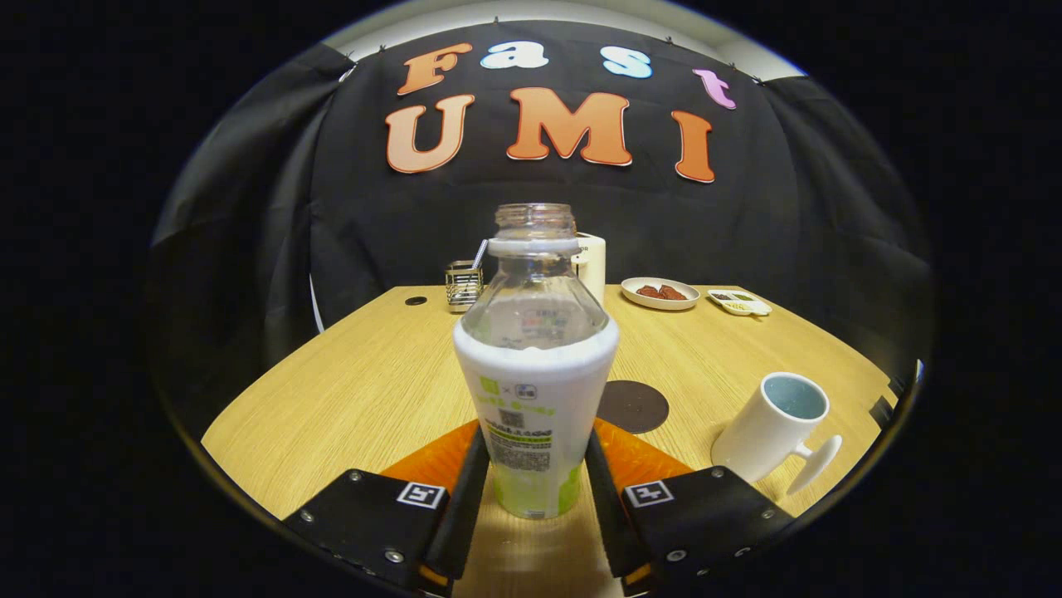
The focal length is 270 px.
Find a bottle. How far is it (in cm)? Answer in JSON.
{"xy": [536, 333], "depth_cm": 8.2}
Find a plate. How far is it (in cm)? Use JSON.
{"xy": [661, 304], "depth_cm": 51.8}
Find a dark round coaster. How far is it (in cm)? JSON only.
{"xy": [632, 408], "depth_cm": 25.1}
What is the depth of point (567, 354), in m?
0.080
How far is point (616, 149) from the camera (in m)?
0.619
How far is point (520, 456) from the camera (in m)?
0.099
